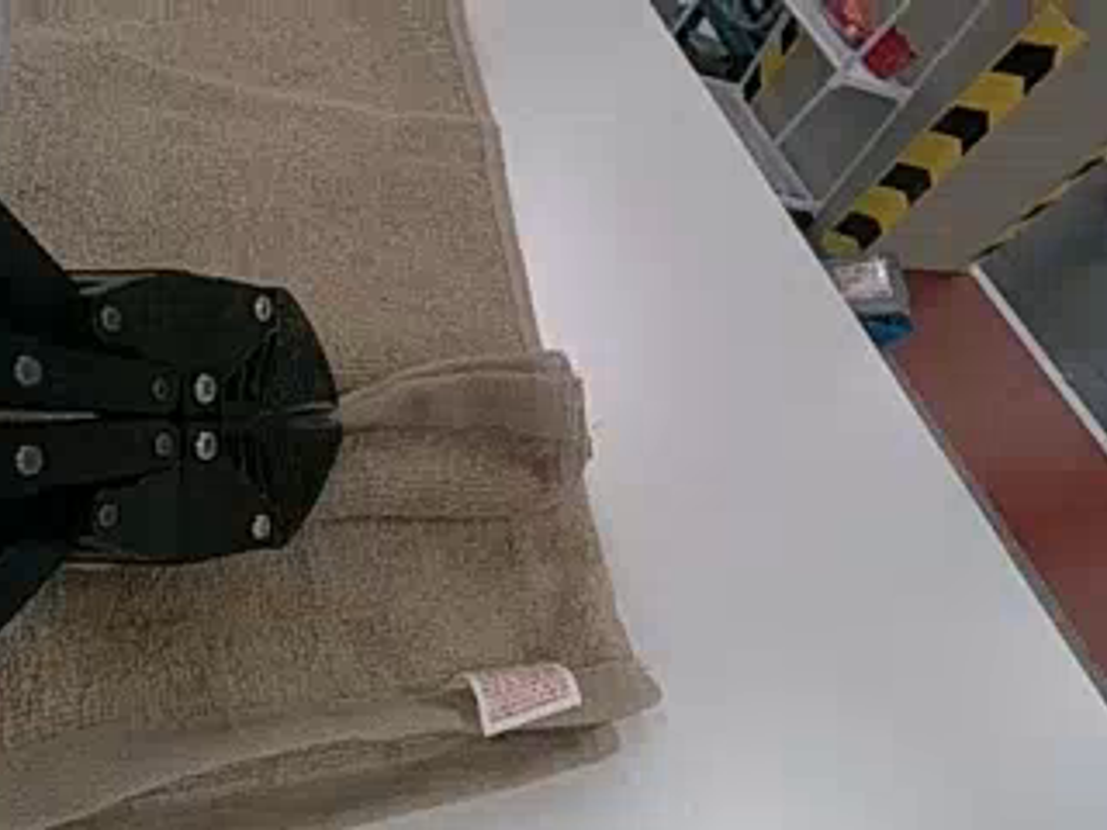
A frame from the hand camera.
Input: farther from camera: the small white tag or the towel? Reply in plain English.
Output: It would be the small white tag.
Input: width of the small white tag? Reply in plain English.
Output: Probably around 15 millimeters.
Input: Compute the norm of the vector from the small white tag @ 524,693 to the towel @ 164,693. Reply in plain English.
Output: Approximately 88 millimeters.
